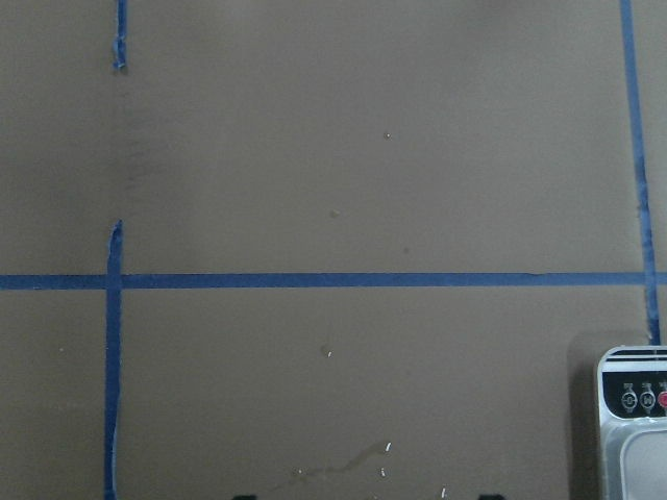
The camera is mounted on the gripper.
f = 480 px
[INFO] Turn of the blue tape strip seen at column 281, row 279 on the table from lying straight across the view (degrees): 0
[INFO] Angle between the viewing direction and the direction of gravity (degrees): 9
